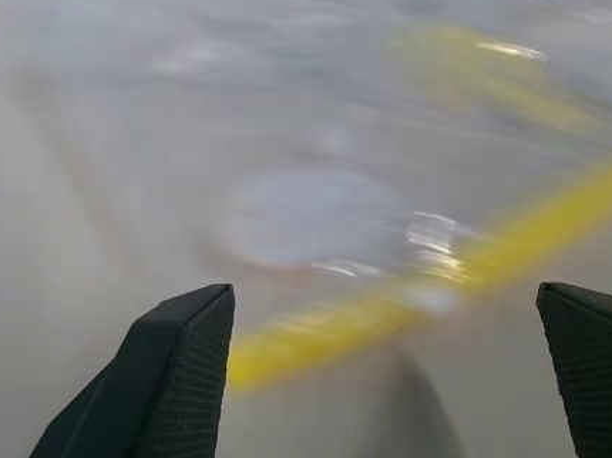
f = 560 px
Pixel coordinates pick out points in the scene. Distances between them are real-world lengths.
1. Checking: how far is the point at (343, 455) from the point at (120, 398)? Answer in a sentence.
The actual distance between the point at (343, 455) and the point at (120, 398) is close to 60 mm.
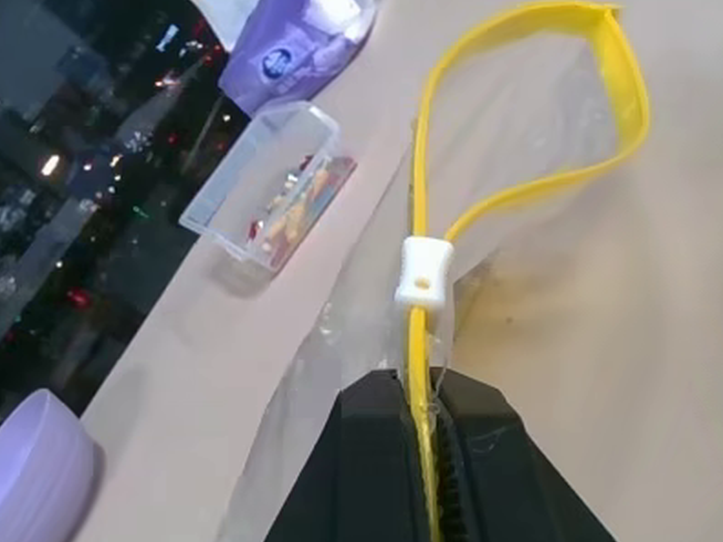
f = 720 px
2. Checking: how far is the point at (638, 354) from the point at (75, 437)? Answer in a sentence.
The actual distance between the point at (638, 354) and the point at (75, 437) is close to 348 mm.
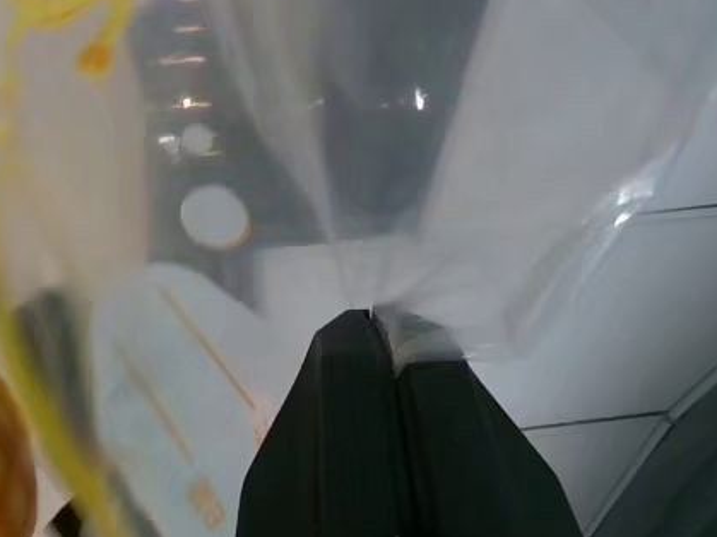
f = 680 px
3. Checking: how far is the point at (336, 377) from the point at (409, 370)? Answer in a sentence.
The actual distance between the point at (336, 377) and the point at (409, 370) is close to 8 mm.
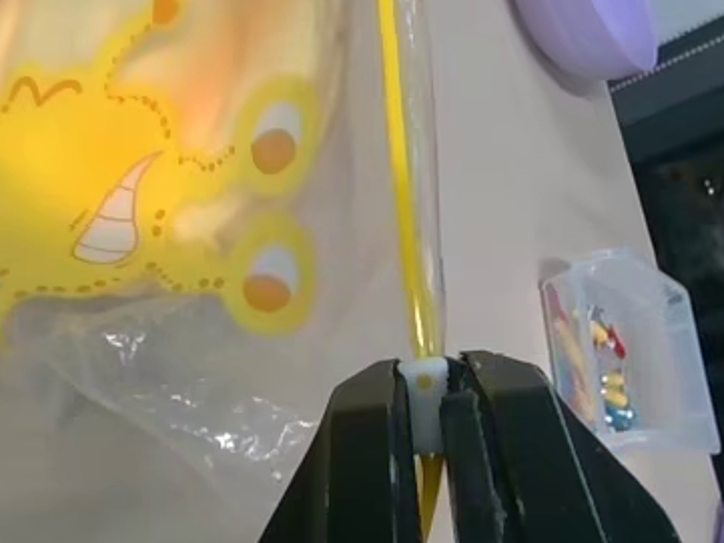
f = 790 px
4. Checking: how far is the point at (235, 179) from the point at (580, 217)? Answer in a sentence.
The actual distance between the point at (235, 179) and the point at (580, 217) is close to 391 mm.
